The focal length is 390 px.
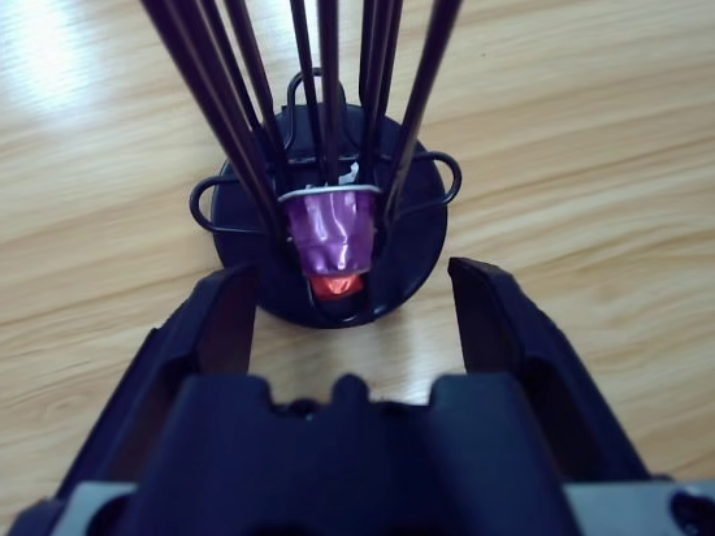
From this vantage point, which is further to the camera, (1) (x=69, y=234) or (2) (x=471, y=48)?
(2) (x=471, y=48)

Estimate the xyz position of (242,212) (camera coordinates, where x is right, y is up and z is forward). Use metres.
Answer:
(-0.052, 0.025, 0.176)

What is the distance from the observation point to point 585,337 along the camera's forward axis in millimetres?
179

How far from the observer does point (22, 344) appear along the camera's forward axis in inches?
6.61

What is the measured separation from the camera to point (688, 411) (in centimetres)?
17.4

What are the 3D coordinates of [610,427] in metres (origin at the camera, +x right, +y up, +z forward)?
(0.042, -0.026, 0.064)

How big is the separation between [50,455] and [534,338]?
0.648ft

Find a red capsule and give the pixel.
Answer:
(334, 290)

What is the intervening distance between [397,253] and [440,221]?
25mm

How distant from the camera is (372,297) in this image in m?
0.167

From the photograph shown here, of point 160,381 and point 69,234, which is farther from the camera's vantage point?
point 69,234

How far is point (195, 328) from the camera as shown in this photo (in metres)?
0.083

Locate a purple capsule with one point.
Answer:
(334, 234)

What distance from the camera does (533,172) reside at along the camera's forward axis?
197mm

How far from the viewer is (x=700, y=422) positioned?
0.173 metres

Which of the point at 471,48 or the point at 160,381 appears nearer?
the point at 160,381

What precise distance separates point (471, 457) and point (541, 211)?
6.73 inches

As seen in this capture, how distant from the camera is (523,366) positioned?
0.076m

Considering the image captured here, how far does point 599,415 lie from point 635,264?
0.511 feet

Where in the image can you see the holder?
(334, 202)
